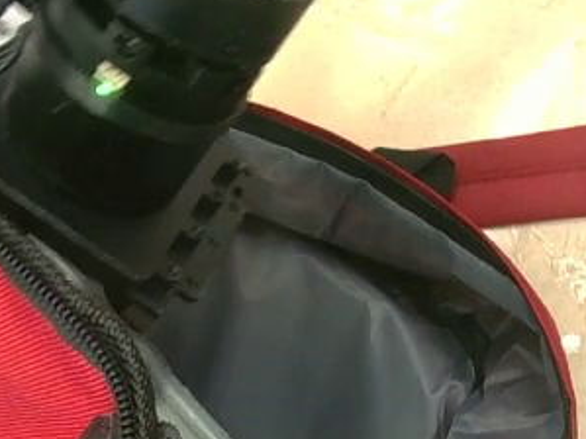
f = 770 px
### Find which of the surface at (559, 259) and the surface at (439, 420) lies farther from the camera. Reply in plain English.
Of the surface at (559, 259) and the surface at (439, 420), the camera is farther from the surface at (559, 259).

### Which lies at a shorter distance from the camera: the surface at (59, 183) or the surface at (402, 128)? Reply in plain English.
Comparing the surface at (59, 183) and the surface at (402, 128), the smaller distance from the camera belongs to the surface at (59, 183).

### does the surface at (371, 108) sit closer to the lens than the surface at (283, 222) does
no

### how far away is the surface at (97, 230) from the camera in this shot
Reply in plain English.
The picture puts the surface at (97, 230) at a depth of 19.2 cm.

